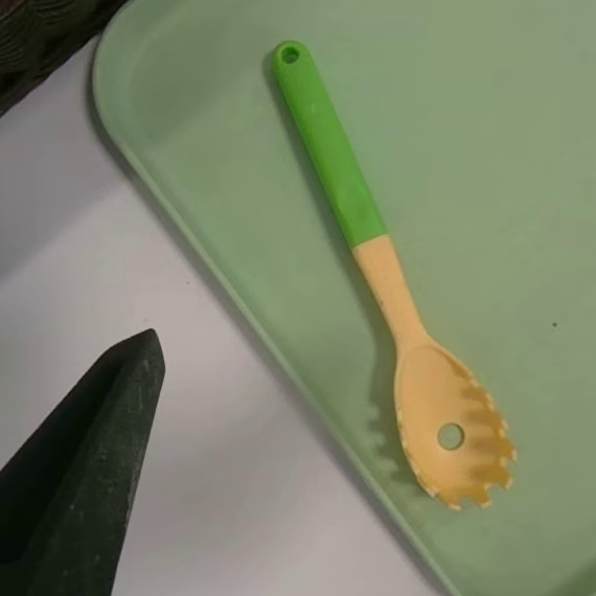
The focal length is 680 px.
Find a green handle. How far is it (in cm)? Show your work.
Location: (292, 61)
Edges: (283, 43), (368, 240)
Span in pixels = sqrt((368 - 283)^2 + (240 - 43)^2) = 215 px
Real span: about 7.6 cm
Distance = focal length * real span / span in pixels = 680 * 7.6 / 215 = 24.0 cm
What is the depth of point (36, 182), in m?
0.248
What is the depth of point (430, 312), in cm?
24.5
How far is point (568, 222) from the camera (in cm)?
24.4
